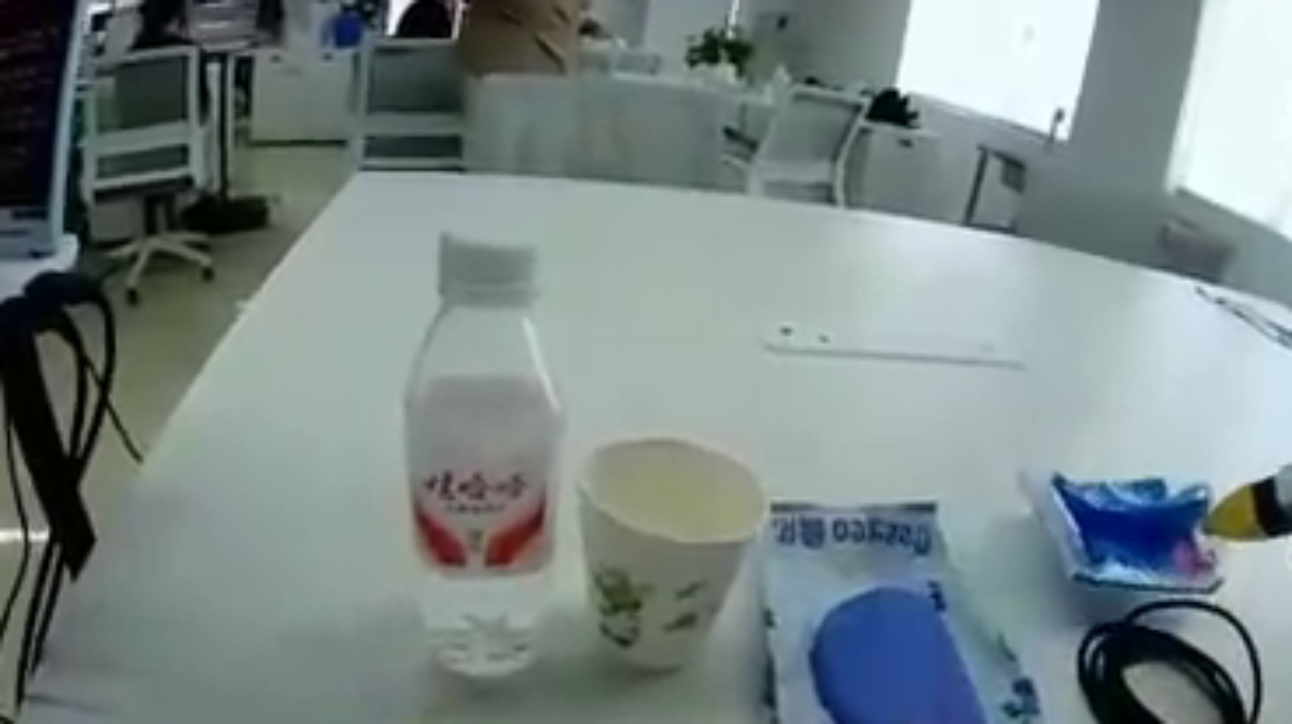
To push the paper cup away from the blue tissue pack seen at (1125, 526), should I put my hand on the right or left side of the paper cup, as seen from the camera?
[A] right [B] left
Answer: A
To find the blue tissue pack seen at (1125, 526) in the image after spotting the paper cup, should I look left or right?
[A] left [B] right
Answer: B
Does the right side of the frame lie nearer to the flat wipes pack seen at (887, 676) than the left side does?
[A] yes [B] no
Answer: A
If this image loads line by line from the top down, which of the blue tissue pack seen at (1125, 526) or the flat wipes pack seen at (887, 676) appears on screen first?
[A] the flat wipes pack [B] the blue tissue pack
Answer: B
